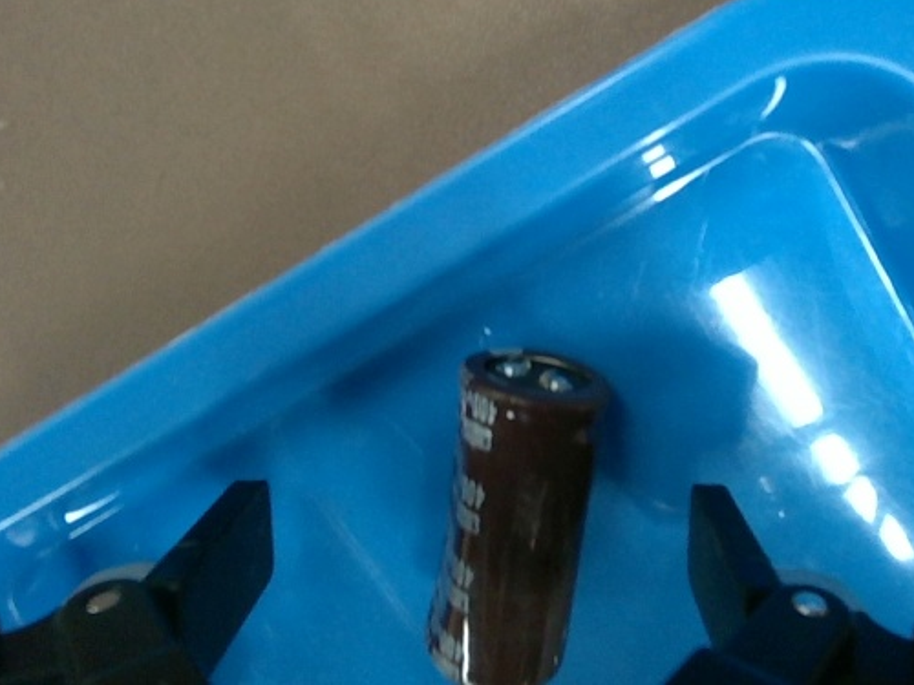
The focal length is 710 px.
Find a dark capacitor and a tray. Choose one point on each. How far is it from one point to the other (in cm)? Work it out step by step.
Dark capacitor: at (516, 521), depth ~ 12.6 cm
Tray: at (483, 203), depth ~ 11.6 cm
Difference across the image ~ 5.6 cm
Depth difference = 12.6 - 11.6 = 1.0 cm
Total distance = sqrt(difference across the image**2 + depth difference**2) = sqrt(5.6**2 + 1.0**2) = 5.7 cm
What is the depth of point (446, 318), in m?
0.15
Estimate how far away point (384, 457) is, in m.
0.16
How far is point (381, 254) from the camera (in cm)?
11.9
